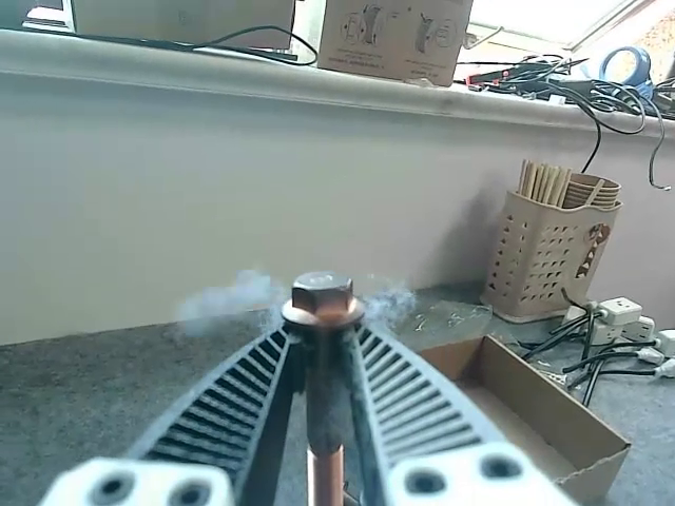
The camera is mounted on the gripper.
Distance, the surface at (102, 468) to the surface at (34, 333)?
Roughly 44.8 centimeters
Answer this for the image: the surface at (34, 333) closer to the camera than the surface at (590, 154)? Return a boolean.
True
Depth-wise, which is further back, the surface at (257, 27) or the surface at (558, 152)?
The surface at (558, 152)
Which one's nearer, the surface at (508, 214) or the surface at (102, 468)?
The surface at (102, 468)
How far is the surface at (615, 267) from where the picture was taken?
Roughly 85.1 centimeters
